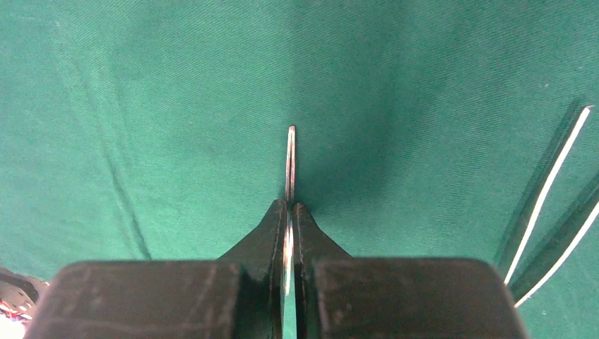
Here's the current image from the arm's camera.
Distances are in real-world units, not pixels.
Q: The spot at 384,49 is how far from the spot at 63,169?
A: 205 mm.
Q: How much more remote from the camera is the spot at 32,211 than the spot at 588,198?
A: 133 mm.
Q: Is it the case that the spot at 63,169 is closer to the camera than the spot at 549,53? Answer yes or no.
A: No.
